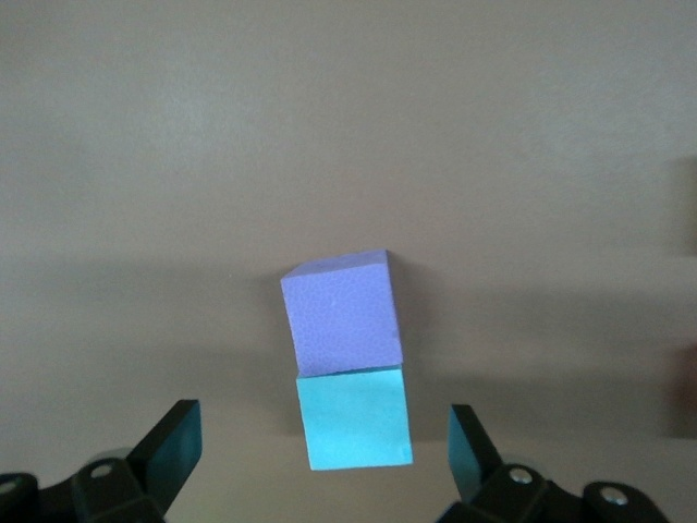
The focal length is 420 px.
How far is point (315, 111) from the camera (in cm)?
27.8
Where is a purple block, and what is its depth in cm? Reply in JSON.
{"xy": [340, 304], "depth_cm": 23.4}
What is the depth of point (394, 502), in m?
0.315
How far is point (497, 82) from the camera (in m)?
0.266
